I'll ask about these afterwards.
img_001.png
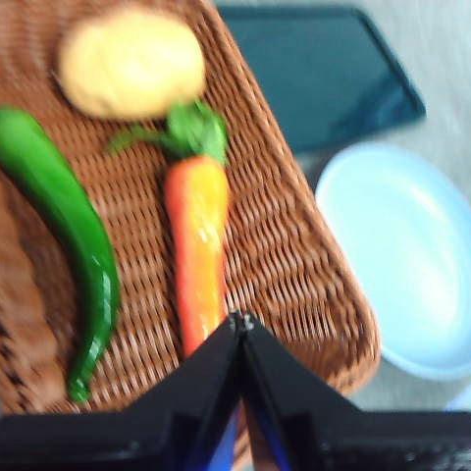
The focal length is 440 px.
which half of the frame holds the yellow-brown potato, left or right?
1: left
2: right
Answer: 1
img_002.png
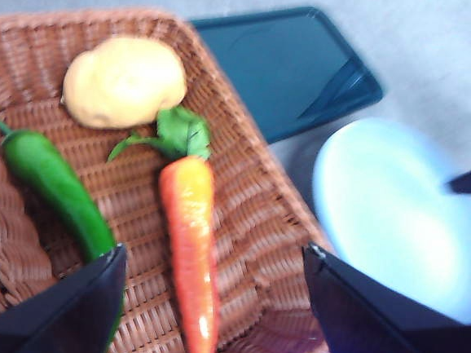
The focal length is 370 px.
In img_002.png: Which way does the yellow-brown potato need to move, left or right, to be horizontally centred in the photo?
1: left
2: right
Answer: 2
